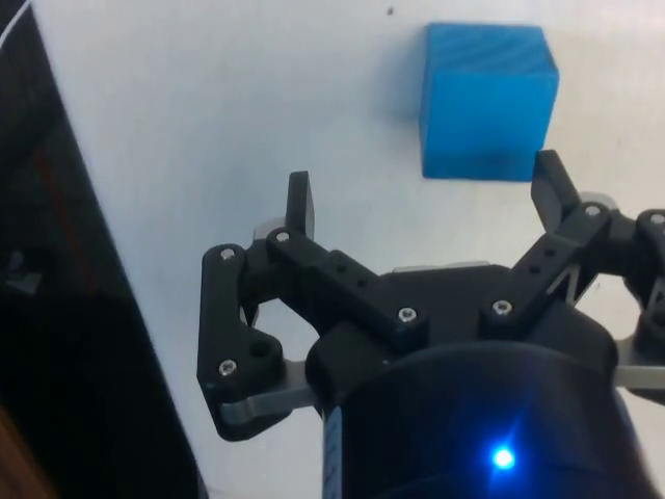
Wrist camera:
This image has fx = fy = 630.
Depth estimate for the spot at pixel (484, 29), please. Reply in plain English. The distance from the camera to the spot at pixel (484, 29) is 11.0 in.
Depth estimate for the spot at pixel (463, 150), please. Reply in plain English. The distance from the camera to the spot at pixel (463, 150) is 10.6 in.
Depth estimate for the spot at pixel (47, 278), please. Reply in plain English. The distance from the camera to the spot at pixel (47, 278) is 56.4 in.
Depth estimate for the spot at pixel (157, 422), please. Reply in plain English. The distance from the camera to the spot at pixel (157, 422) is 53.9 in.
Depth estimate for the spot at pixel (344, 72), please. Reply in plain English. The distance from the camera to the spot at pixel (344, 72) is 11.9 in.
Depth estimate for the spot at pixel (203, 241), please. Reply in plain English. The distance from the camera to the spot at pixel (203, 241) is 15.0 in.
